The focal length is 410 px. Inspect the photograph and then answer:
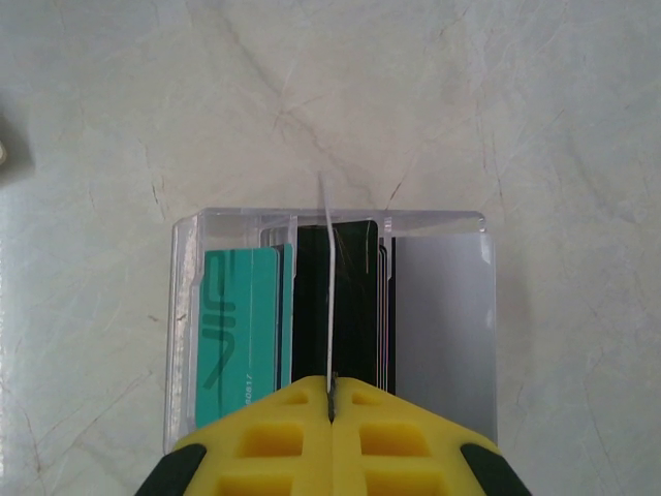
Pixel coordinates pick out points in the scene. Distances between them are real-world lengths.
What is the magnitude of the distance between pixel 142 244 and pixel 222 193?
0.043 m

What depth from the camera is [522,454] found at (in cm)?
20.4

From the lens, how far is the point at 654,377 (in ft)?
0.720

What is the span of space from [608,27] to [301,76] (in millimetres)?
184

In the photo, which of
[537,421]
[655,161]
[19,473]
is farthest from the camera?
[655,161]

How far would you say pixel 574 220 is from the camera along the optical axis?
0.220m

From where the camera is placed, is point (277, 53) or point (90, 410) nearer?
point (90, 410)

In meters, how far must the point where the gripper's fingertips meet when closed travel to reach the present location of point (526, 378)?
0.157

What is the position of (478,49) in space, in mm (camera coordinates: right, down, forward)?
(83, -109, 219)

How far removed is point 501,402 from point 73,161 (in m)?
0.236

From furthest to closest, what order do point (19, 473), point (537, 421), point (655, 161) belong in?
point (655, 161), point (537, 421), point (19, 473)

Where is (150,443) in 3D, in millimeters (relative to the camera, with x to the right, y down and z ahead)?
(-77, 86, 178)

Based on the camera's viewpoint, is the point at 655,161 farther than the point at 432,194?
Yes

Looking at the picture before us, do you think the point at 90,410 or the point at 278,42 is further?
the point at 278,42

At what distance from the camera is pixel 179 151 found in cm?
19.0

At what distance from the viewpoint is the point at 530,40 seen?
225 mm

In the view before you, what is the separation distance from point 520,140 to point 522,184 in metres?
0.024

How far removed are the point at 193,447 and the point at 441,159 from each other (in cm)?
18.5

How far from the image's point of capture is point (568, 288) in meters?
0.216

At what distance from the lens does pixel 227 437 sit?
0.065 meters

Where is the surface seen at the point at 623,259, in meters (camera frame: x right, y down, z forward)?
(0.165, 0.006, 0.222)

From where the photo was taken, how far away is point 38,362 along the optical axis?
17.3 centimetres

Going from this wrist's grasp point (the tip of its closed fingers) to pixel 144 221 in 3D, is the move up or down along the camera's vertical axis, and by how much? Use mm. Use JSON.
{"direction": "up", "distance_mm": 48}

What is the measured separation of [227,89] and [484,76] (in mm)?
136

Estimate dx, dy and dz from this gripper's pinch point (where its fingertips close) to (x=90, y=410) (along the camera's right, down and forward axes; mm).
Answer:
(-104, 35, 82)

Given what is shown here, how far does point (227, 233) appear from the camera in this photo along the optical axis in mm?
151

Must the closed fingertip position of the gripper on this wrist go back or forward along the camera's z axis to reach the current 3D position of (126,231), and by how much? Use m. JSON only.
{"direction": "forward", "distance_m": 0.091}
